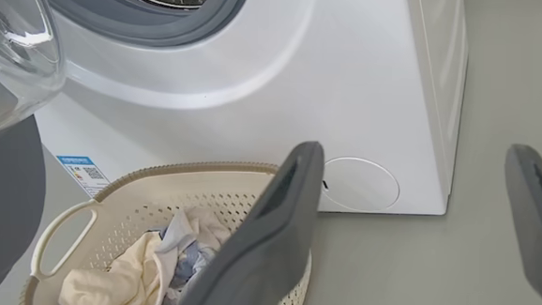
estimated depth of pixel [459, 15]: 69.3 centimetres
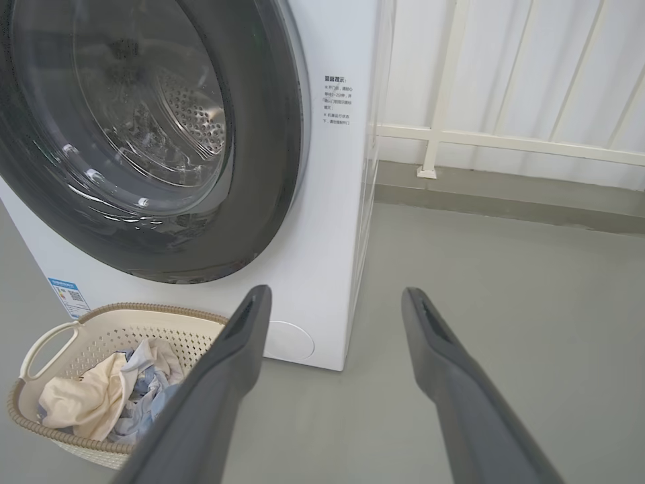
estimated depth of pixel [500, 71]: 99.9 centimetres
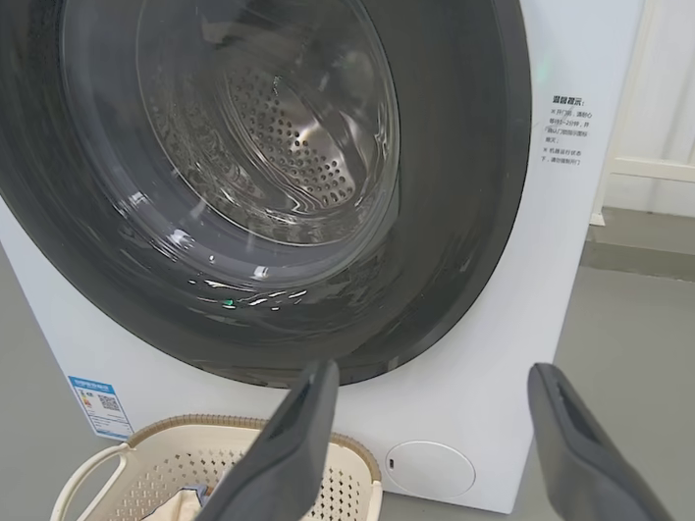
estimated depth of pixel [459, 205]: 33.6 centimetres
